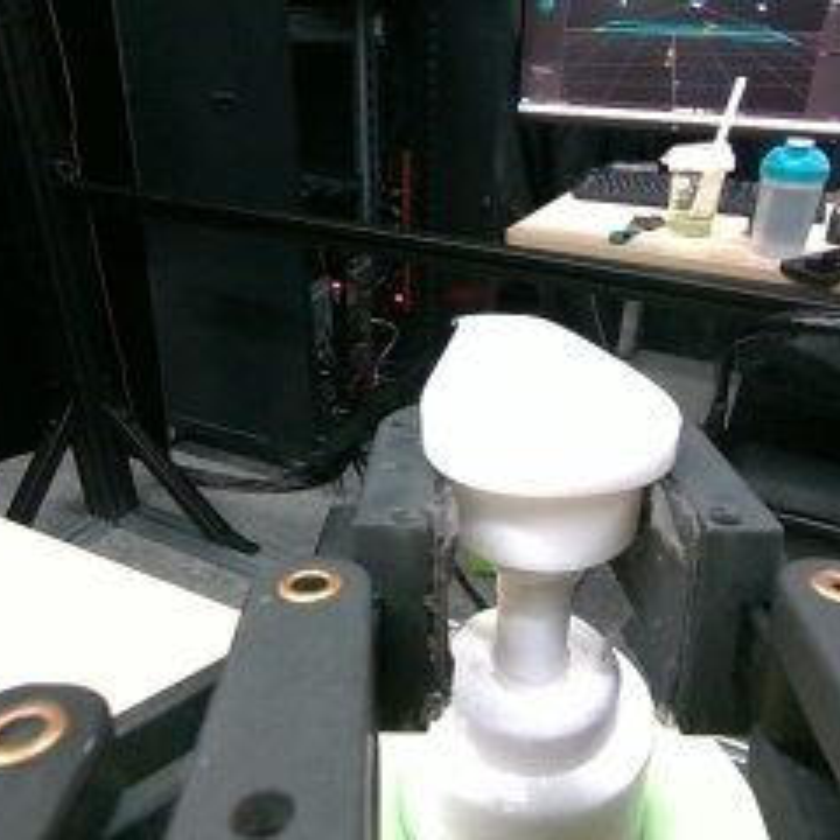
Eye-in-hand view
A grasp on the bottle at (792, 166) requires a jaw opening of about 7.8 centimetres.
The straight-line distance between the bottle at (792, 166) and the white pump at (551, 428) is 108.0 centimetres.
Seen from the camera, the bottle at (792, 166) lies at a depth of 101.5 centimetres.
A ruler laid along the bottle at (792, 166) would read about 15.9 centimetres.
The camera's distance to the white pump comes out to 8.5 centimetres.
